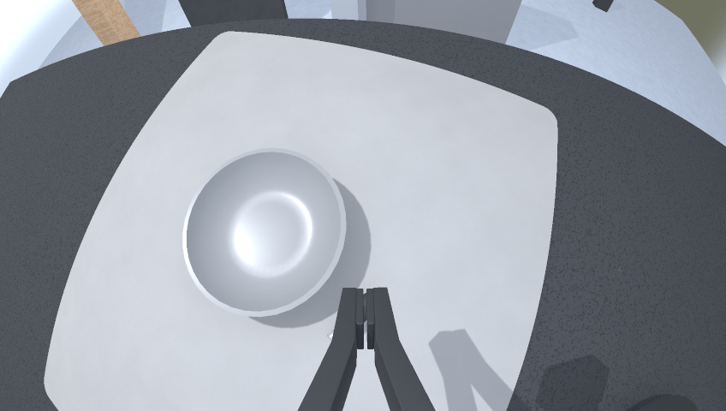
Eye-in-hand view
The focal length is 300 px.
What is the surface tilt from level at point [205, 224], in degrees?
44°
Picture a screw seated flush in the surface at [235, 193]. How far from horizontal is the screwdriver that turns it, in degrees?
55°
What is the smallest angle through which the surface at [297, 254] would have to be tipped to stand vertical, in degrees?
88°
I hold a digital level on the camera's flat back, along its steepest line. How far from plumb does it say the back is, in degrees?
68°
